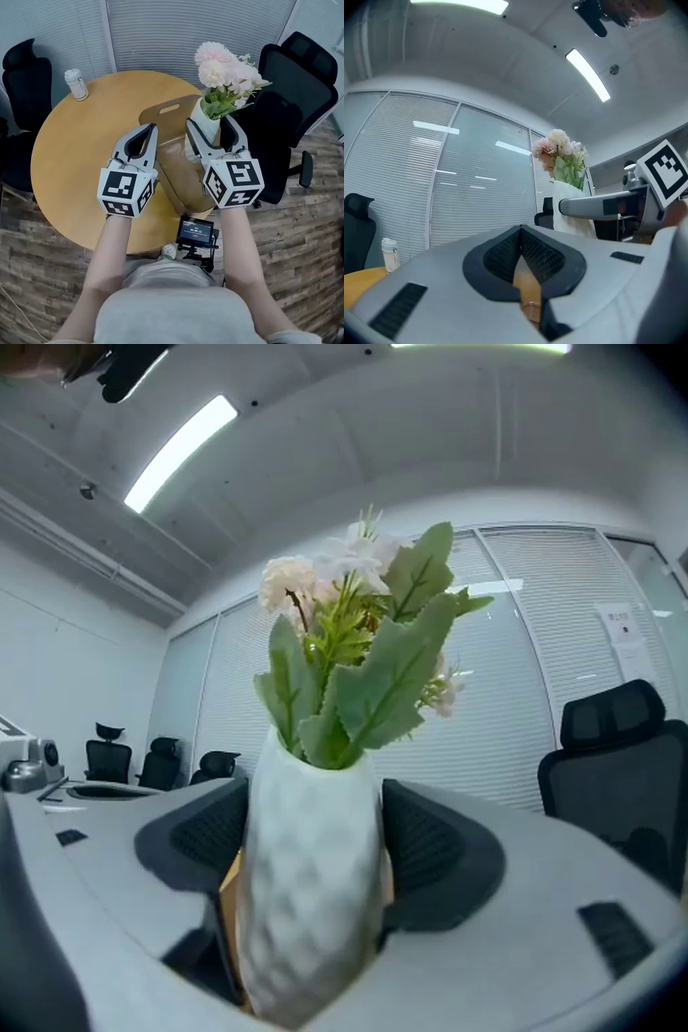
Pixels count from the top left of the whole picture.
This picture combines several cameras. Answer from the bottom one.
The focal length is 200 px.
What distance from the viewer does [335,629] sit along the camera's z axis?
0.285 ft

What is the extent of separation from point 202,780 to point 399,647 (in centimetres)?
141.3

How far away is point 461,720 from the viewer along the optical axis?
812mm

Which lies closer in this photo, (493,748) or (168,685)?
(493,748)

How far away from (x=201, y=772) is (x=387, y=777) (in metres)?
1.118

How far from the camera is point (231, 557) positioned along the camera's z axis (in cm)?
197.4

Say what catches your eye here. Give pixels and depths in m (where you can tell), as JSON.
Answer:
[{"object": "flowers", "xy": [349, 615], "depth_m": 0.088}, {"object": "white vase", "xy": [310, 909]}]

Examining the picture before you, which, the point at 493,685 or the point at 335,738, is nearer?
the point at 335,738

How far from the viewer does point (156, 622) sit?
201.9cm

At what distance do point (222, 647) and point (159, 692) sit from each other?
119.2cm

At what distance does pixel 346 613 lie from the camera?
0.288 ft

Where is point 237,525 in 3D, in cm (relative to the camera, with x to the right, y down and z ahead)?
(-124.6, -199.0, 185.4)

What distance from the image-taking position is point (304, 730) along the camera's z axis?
81 millimetres

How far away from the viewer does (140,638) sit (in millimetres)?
1803

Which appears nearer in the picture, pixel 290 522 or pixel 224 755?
pixel 224 755

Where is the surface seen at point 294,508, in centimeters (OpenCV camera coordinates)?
(-50.3, -205.9, 181.3)

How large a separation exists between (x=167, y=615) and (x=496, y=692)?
3619 millimetres

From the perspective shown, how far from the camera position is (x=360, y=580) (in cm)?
8.4
